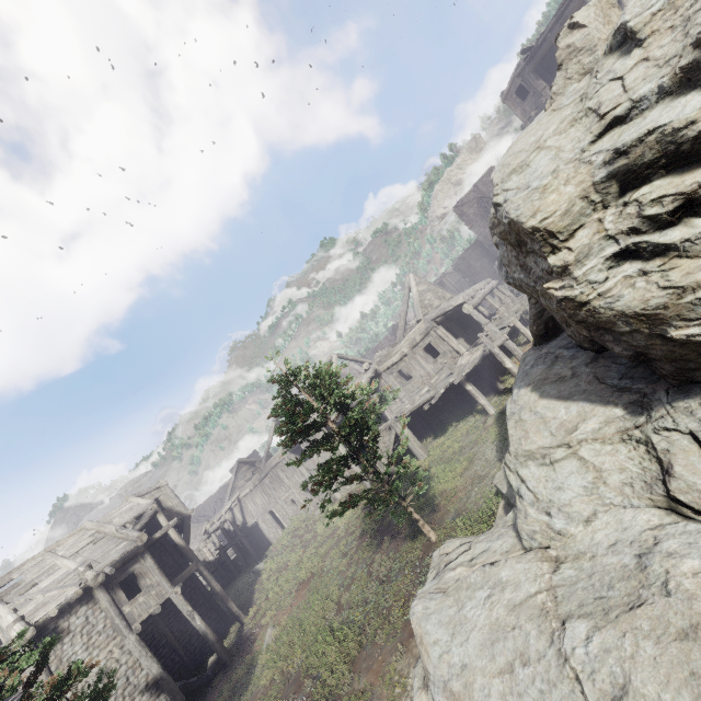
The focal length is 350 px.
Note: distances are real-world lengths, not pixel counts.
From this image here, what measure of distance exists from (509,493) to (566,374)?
3696 millimetres

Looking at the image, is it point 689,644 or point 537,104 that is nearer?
point 689,644

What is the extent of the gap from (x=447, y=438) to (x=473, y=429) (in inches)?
93.5

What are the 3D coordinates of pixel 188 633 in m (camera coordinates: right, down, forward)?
(-9.37, 16.42, 20.33)

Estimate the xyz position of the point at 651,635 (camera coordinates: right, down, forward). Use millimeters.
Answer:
(2867, 2720, 3342)

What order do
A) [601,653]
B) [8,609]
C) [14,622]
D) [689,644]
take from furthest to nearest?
[8,609] → [14,622] → [601,653] → [689,644]

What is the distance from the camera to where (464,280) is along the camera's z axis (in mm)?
68750

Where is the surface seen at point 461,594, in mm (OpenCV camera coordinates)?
(1816, 3982, 5727)

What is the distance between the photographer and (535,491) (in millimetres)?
5906

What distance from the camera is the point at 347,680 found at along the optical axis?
8984 millimetres

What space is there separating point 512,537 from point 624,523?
2.15 metres

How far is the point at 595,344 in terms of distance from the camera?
18.3ft

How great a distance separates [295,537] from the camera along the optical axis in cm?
2723

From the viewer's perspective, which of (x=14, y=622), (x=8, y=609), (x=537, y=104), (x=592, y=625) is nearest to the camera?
(x=592, y=625)

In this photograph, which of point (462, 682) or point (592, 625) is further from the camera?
point (462, 682)

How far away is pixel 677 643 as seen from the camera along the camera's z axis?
3150mm

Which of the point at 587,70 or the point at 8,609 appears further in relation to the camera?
the point at 8,609

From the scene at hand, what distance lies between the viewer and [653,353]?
425cm

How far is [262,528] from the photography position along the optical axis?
33.6 metres

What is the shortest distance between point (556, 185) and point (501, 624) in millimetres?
5838

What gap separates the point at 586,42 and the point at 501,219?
2.32 meters

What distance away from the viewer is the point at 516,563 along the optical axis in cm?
543

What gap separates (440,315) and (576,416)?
46.2 ft
